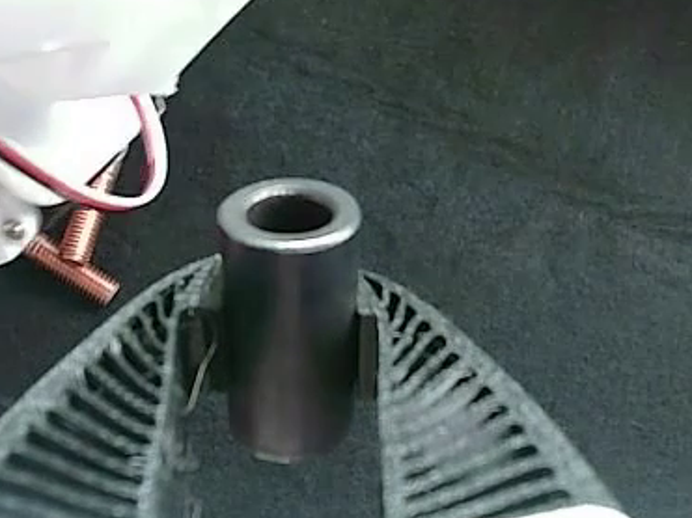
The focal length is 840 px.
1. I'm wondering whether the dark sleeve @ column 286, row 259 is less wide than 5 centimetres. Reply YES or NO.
YES
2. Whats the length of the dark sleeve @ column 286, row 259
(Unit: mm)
43 millimetres
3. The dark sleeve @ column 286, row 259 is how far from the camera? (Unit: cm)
11.3 centimetres
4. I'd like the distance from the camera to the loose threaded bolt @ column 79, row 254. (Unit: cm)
28.4 centimetres
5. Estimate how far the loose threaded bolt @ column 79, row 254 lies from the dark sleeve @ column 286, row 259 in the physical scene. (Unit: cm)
18.7 centimetres
